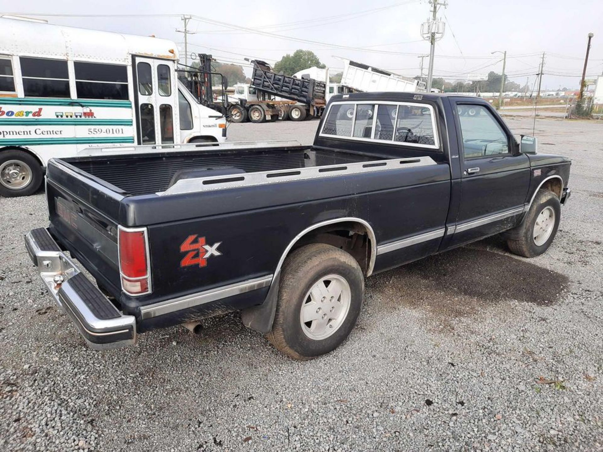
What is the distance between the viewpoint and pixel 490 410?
110 inches

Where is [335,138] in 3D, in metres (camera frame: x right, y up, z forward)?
(0.38, 0.98, 4.97)

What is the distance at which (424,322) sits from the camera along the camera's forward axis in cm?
383

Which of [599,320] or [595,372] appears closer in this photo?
[595,372]

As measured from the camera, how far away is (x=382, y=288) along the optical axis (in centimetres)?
451

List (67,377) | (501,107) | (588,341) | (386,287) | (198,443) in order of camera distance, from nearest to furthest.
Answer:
(198,443) → (67,377) → (588,341) → (386,287) → (501,107)

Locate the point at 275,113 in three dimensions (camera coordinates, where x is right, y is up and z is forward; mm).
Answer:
(-1671, 7369, 28969)

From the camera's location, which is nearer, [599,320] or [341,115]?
[599,320]

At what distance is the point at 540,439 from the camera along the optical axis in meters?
2.56

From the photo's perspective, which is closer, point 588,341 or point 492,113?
point 588,341

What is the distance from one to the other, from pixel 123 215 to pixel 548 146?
60.1ft

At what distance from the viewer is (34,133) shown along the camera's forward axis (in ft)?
25.7

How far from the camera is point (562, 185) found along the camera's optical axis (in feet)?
18.1

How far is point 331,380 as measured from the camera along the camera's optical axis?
3074 mm

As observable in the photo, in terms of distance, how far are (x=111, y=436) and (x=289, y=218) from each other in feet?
5.33

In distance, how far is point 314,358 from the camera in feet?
10.8

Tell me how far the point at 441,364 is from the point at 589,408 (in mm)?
918

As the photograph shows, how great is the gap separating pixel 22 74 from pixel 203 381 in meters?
7.23

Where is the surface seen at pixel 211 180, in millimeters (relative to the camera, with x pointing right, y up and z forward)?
(-517, 262, 2559)

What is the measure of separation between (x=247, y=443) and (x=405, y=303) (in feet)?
7.14

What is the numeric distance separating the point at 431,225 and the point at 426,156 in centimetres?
64

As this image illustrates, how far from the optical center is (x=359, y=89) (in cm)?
2775

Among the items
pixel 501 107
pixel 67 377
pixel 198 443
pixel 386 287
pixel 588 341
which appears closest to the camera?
pixel 198 443
